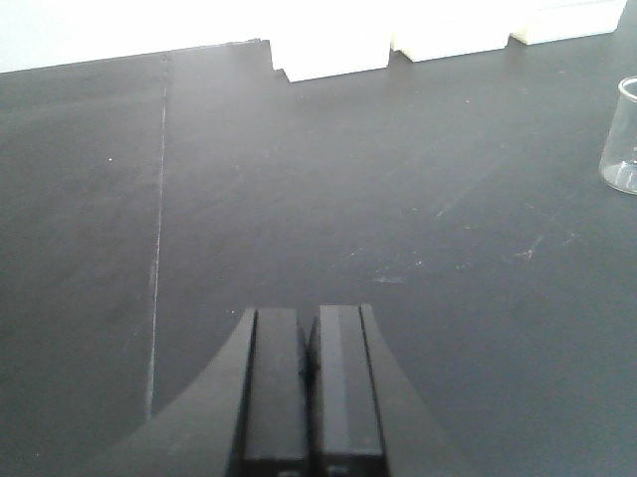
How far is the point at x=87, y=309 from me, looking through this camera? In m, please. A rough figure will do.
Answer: Approximately 0.32m.
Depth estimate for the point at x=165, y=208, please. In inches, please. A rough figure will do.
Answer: Close to 16in.
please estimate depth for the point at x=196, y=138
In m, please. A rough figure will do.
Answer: Maybe 0.51m.
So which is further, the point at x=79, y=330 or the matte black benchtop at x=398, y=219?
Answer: Farther: the matte black benchtop at x=398, y=219
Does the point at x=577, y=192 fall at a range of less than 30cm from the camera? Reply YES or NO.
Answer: NO
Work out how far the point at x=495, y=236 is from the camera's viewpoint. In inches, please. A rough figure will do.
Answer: That's 14in.
